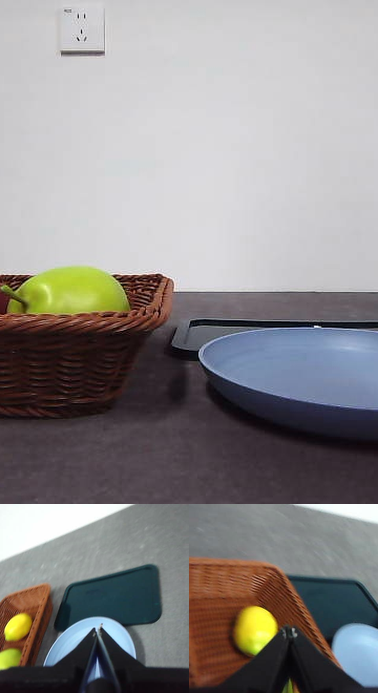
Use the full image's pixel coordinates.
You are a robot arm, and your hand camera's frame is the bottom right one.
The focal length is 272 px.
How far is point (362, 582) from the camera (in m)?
0.696
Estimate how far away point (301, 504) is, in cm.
90.8
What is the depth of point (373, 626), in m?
0.572
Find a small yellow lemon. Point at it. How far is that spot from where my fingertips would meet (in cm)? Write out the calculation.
Where the fingertips would meet: pixel (289, 634), depth ≈ 13.3 cm
Small yellow lemon: pixel (254, 628), depth ≈ 34.7 cm
Forward = object depth - fingertip depth = 34.7 - 13.3 = 21.4 cm
Right of the fingertips ≈ -4.5 cm
Down from the fingertips ≈ 3.6 cm
Straight-line distance = √(forward² + right² + down²) = √(21.4² + (-4.5)² + 3.6²) = 22.2 cm
